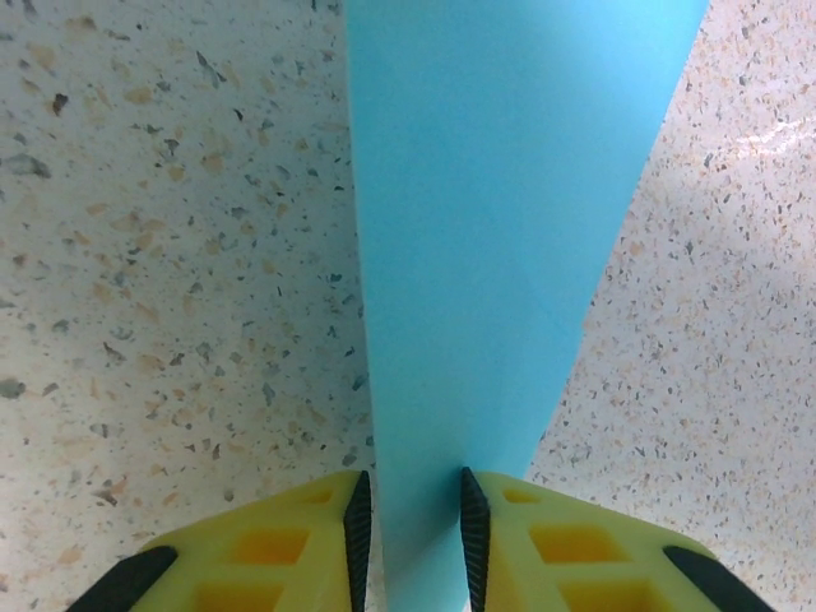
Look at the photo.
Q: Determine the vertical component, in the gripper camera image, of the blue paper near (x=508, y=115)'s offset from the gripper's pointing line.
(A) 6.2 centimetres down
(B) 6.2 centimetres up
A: B
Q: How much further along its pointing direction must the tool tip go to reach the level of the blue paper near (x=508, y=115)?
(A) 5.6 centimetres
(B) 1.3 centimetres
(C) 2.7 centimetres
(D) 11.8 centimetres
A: A
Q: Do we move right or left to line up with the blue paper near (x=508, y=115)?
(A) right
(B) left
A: A
